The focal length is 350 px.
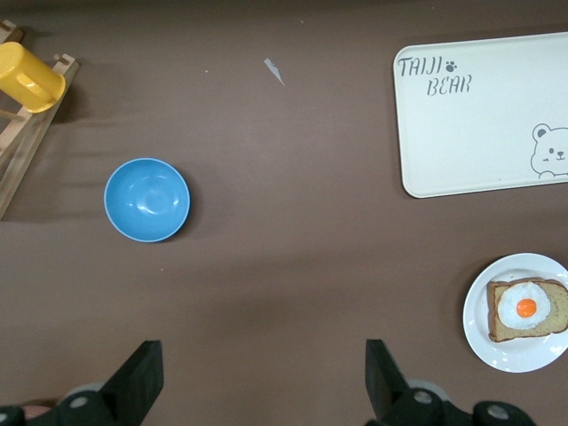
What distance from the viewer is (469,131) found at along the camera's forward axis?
0.612 metres

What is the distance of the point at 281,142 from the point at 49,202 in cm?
41.3

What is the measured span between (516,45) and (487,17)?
71mm

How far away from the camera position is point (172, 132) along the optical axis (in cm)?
58.7

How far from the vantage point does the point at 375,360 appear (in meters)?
0.130

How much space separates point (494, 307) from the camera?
606 mm

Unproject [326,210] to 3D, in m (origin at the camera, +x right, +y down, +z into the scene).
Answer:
(0.069, -0.011, 0.611)

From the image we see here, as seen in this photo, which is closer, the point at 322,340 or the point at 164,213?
the point at 164,213

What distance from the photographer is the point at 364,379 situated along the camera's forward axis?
63.6 cm

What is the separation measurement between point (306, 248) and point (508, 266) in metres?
0.363

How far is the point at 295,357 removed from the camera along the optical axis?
0.627m

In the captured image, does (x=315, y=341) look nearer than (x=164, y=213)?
No

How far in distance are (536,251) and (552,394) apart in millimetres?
281

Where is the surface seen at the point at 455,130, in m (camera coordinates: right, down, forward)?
(0.302, -0.154, 0.611)

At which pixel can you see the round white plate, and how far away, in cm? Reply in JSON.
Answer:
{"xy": [475, 323], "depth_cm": 62.3}

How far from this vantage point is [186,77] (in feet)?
1.908

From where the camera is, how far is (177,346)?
615 mm
